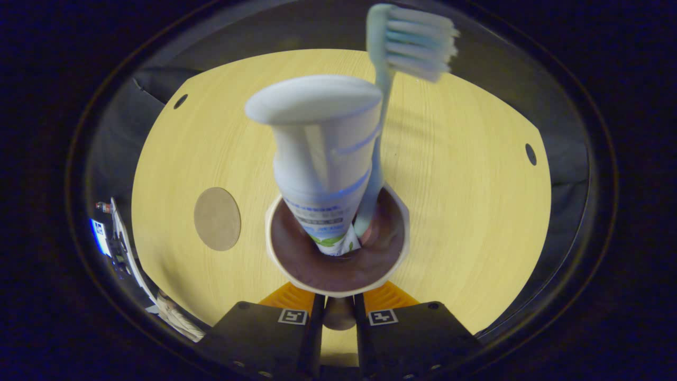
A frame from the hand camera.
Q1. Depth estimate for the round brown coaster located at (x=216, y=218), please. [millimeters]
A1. Around 182 millimeters.

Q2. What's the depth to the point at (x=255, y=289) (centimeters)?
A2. Around 17.1 centimeters.

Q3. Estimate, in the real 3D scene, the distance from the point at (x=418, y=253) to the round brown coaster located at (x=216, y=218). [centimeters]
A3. Around 25.9 centimeters.

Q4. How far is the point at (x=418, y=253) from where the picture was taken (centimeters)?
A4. Around 17.1 centimeters.

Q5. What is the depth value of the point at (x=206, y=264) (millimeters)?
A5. Around 176 millimeters.

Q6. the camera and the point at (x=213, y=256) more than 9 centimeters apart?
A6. Yes.

